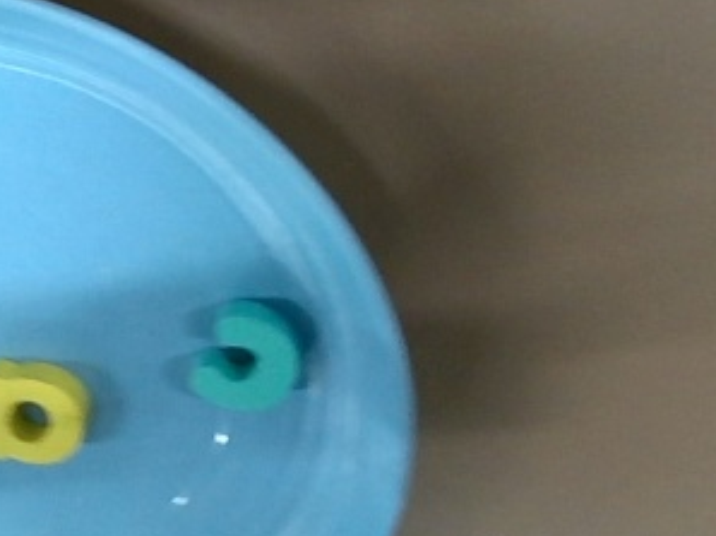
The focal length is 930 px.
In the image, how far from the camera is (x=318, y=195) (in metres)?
0.17

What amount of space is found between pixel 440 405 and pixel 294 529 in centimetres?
4.6

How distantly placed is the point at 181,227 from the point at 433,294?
0.06 meters

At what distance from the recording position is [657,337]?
0.22 meters

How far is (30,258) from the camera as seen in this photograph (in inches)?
7.73

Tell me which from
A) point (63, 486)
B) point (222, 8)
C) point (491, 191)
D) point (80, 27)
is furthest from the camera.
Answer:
point (63, 486)

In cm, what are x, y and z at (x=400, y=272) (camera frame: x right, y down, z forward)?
(0.9, 0.1, 20.6)

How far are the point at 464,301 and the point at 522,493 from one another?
0.06 metres

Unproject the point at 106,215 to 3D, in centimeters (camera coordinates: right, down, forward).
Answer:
(-5.3, -1.1, 19.2)

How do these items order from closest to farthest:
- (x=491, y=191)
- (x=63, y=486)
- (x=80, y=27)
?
(x=80, y=27), (x=491, y=191), (x=63, y=486)

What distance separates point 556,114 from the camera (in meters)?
0.19

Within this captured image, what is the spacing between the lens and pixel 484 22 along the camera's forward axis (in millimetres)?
181

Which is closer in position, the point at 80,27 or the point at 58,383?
the point at 80,27

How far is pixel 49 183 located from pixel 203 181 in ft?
0.11

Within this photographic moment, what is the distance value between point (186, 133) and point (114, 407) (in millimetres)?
73

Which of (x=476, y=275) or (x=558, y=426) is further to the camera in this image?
(x=558, y=426)

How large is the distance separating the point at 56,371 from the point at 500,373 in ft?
0.34

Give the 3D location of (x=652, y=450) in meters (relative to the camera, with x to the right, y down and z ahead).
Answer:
(0.070, 0.043, 0.233)

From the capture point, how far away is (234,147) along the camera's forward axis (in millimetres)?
177

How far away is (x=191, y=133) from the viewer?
0.590ft

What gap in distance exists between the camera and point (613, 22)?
183mm

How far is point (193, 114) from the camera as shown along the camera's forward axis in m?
0.17

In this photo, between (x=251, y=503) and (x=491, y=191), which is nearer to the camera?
(x=491, y=191)
